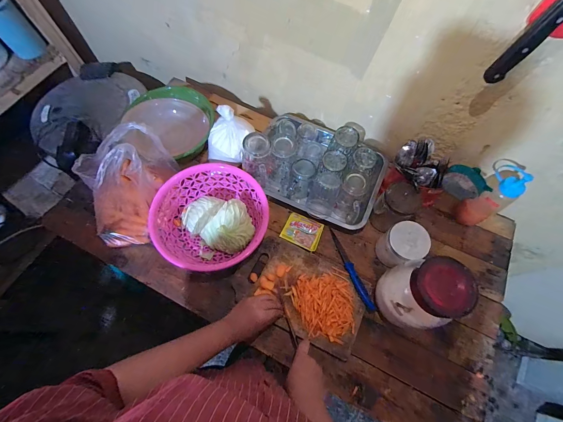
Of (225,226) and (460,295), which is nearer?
(460,295)

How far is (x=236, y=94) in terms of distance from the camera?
0.894 meters

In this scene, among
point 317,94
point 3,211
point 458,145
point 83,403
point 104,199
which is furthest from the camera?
point 3,211

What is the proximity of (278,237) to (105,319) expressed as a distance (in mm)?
1172

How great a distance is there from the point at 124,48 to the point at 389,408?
141.4 cm

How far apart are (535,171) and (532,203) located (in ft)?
0.397

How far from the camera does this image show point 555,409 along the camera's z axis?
1.117m

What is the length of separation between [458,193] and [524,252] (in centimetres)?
46.9

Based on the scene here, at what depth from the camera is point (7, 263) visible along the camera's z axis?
124.2 cm

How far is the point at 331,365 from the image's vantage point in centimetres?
58.6

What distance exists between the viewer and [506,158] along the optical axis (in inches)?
24.33

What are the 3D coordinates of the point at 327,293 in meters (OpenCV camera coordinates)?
(0.101, 0.183, 0.611)

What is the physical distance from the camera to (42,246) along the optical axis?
1.359 metres

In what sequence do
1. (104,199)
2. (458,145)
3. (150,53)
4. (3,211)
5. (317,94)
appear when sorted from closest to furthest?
(104,199) < (458,145) < (317,94) < (150,53) < (3,211)

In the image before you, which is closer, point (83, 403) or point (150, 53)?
point (83, 403)

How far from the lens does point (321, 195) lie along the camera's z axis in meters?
0.680

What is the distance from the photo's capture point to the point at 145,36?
988 mm

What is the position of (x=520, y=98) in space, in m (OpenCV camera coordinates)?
(0.437, -0.206, 0.509)

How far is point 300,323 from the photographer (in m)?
0.605

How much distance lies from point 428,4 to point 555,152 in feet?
1.288

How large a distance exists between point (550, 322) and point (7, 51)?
236.7cm

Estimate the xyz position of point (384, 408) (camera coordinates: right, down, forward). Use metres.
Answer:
(0.210, 0.404, 0.568)
